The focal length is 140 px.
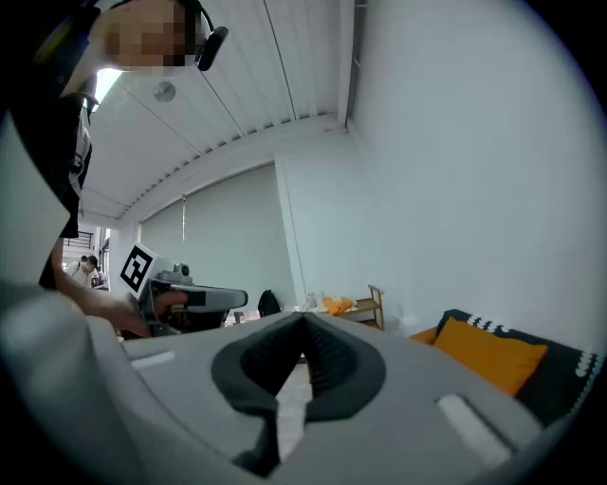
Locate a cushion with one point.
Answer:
(487, 355)

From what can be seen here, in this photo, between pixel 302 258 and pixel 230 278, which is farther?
pixel 230 278

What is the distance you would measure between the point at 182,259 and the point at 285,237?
1854 millimetres

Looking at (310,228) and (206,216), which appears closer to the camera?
(310,228)

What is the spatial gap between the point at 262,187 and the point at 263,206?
1.003 ft

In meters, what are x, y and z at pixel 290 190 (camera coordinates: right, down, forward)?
(-0.143, -0.600, 1.614)

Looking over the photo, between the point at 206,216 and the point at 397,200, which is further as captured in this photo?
the point at 206,216

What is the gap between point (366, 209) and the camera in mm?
1425

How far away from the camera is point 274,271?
1.66 metres

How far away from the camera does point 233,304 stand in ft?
0.54

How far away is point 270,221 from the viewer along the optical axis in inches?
69.16

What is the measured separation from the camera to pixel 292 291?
1597 millimetres

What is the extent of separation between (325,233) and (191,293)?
1388 millimetres

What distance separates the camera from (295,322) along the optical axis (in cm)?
9.6

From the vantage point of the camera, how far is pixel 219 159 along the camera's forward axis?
5.791ft

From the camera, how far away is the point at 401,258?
4.198 feet

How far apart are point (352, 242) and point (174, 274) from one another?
4.666 ft

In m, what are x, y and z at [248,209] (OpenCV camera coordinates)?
(-0.729, -0.439, 1.845)
